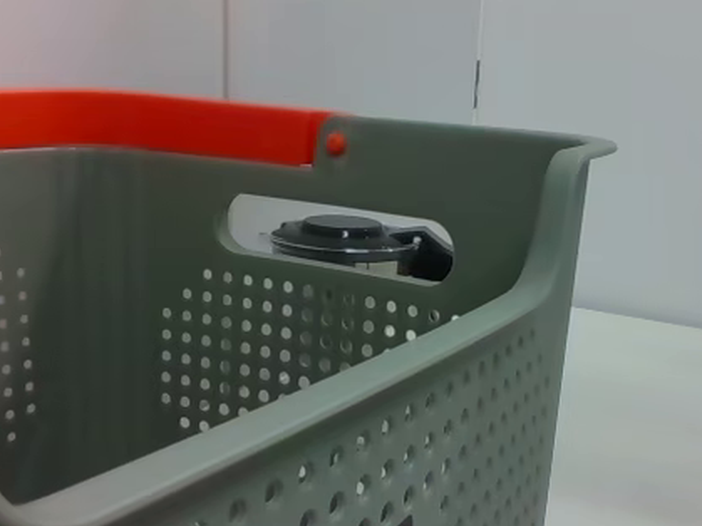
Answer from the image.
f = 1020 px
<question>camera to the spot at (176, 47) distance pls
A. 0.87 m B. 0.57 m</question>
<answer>B</answer>
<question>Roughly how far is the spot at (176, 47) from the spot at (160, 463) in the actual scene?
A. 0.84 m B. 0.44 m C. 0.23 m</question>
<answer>B</answer>
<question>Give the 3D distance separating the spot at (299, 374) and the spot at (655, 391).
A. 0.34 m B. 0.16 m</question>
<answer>A</answer>
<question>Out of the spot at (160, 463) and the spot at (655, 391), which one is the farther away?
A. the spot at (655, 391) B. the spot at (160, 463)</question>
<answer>A</answer>
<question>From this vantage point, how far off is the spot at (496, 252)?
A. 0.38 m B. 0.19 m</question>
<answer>A</answer>
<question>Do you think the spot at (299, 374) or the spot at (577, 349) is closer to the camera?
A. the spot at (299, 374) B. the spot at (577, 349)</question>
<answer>A</answer>
